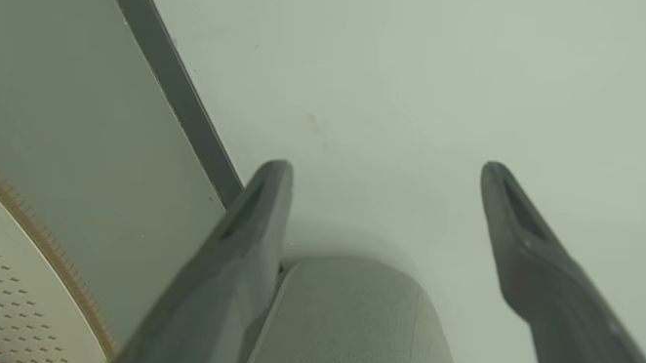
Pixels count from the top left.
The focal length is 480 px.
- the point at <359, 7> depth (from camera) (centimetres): 58.6
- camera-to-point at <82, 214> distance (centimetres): 59.5
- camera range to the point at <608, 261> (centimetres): 70.8
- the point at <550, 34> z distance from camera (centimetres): 54.1
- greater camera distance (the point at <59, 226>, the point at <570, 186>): point at <570, 186>
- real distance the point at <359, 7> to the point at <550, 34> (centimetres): 23.9
